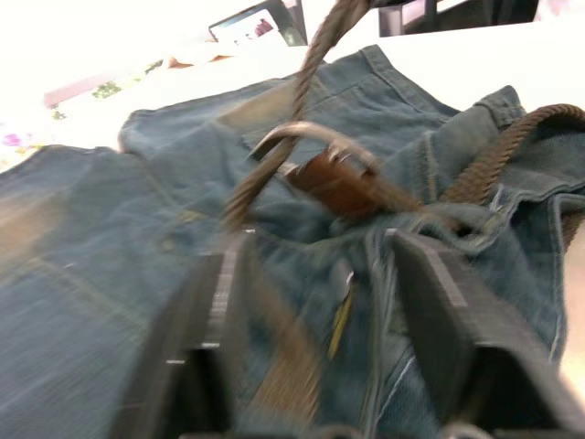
Of the surface at (369, 325) and the surface at (181, 297), the more remote from the camera is the surface at (369, 325).
The depth of the surface at (120, 22) is 81.2 centimetres.
Between the surface at (317, 251) and the surface at (34, 297), the one closer to the camera is the surface at (317, 251).
The surface at (2, 217) sits 29.5 centimetres from the camera.
